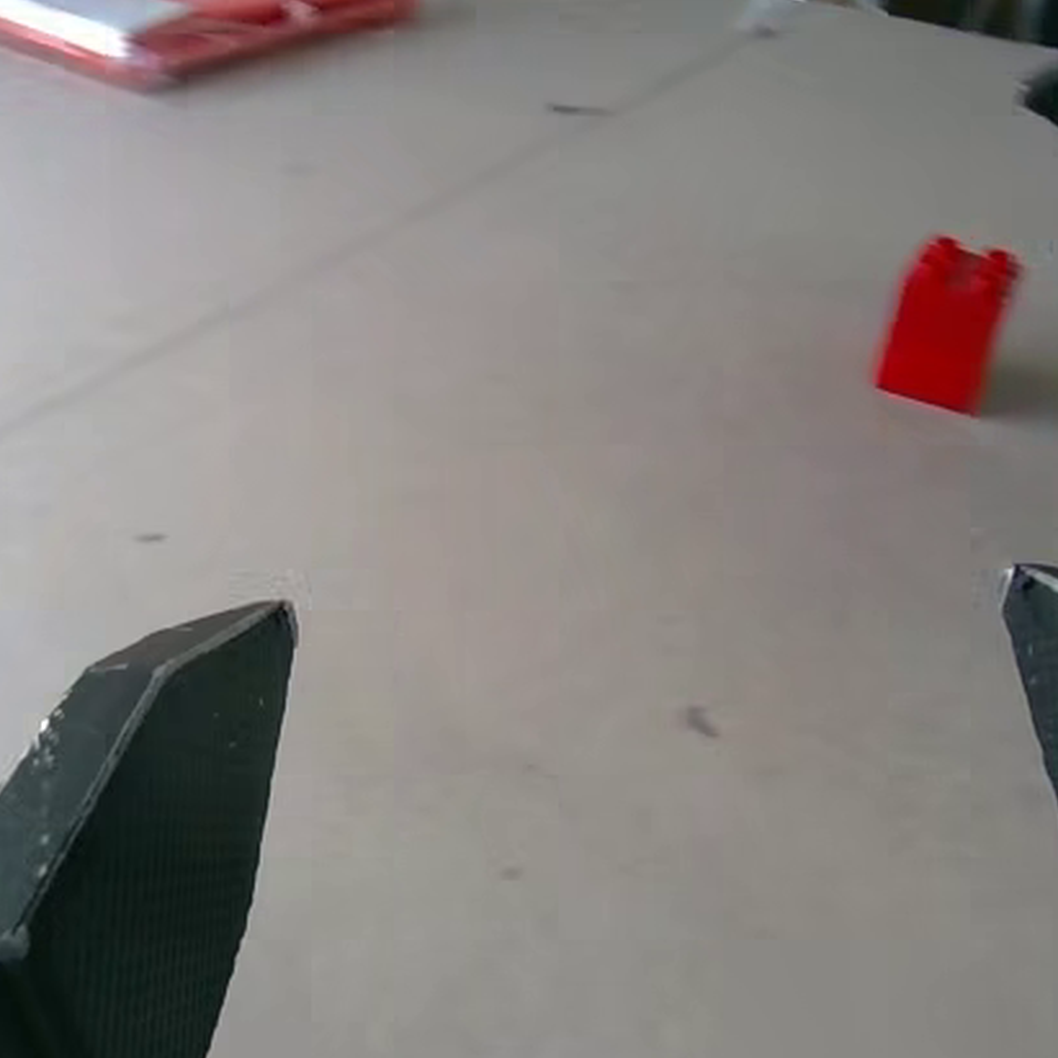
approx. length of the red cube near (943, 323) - 5 centimeters.
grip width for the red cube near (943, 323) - 3 centimeters.
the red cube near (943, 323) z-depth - 30 centimeters.
